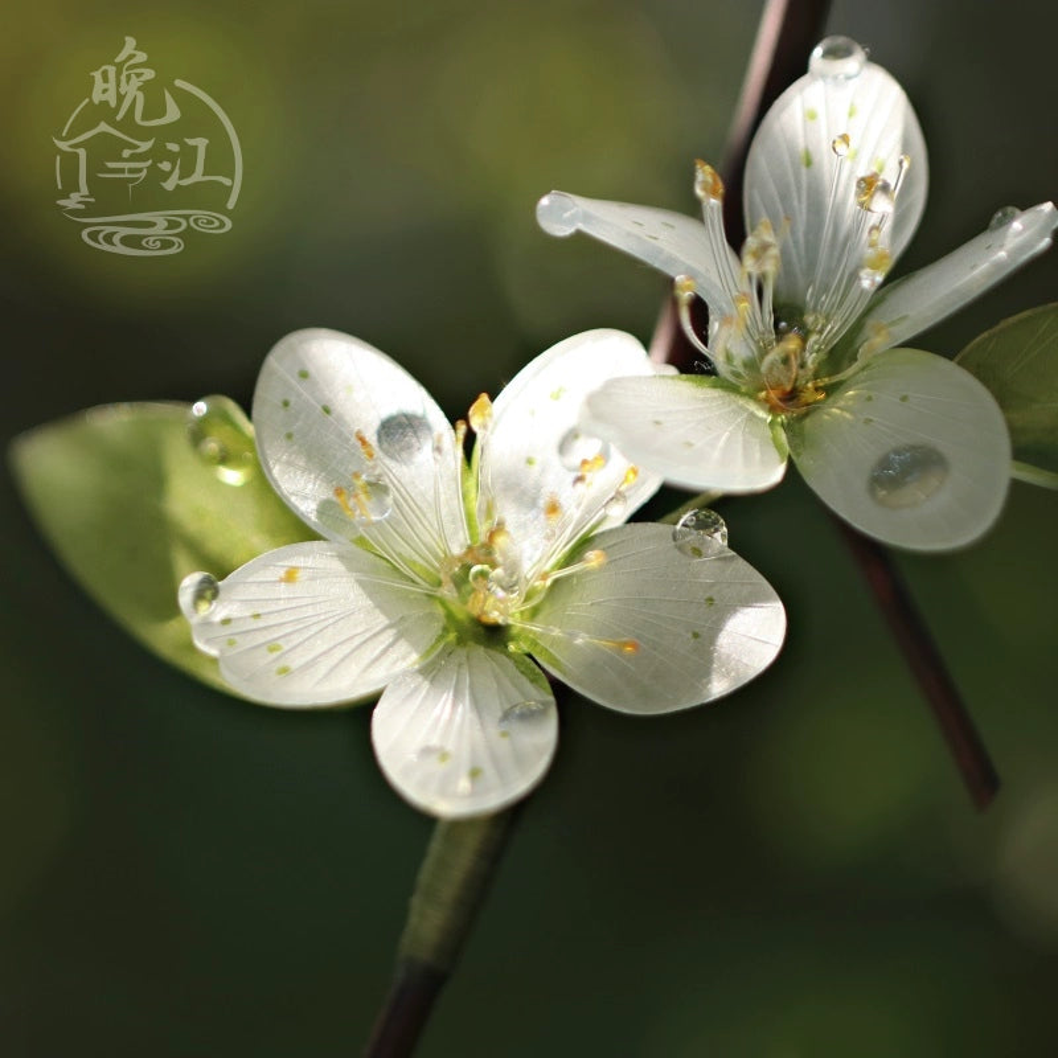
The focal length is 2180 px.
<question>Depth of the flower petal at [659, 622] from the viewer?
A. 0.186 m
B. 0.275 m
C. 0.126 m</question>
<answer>C.</answer>
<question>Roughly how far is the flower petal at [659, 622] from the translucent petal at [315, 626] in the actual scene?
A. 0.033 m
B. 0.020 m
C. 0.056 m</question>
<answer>B.</answer>
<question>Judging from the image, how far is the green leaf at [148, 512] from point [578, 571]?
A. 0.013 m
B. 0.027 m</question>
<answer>B.</answer>
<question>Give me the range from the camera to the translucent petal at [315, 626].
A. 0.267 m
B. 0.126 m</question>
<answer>B.</answer>
